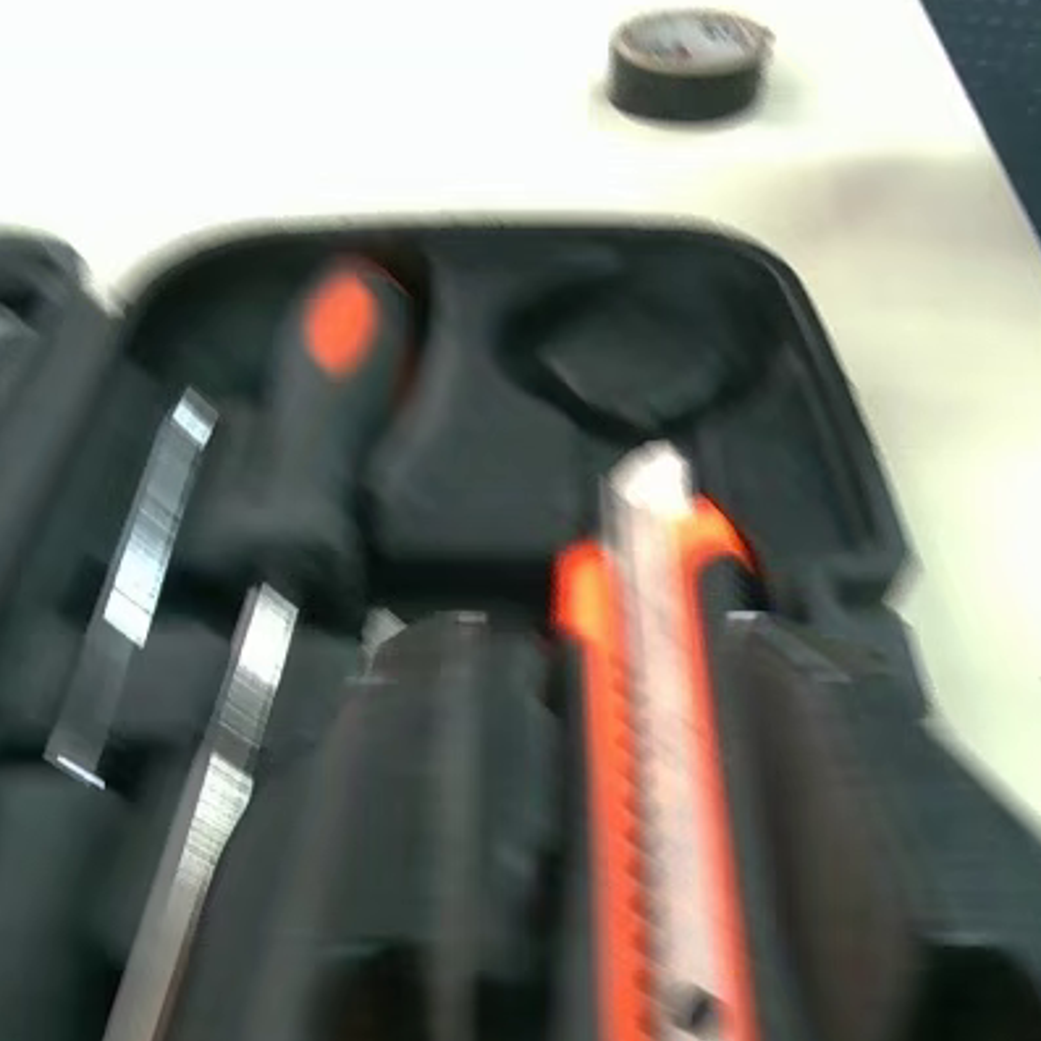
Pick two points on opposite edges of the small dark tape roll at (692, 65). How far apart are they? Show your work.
Real size ≈ 4.8 cm
Endpoints: (612, 65), (766, 65)
Size in the image = 766 - 612 = 154 px
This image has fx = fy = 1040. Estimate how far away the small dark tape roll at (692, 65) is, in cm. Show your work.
Distance = focal length · real size / size in the image = 1040 · 4.8 / 154 = 32.4 cm
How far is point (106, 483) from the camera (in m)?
0.175
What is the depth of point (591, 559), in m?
0.118
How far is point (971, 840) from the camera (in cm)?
6.4
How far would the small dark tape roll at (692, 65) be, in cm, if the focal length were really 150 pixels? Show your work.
Distance = focal length · real size / size in the image = 150 · 4.8 / 154 = 4.7 cm
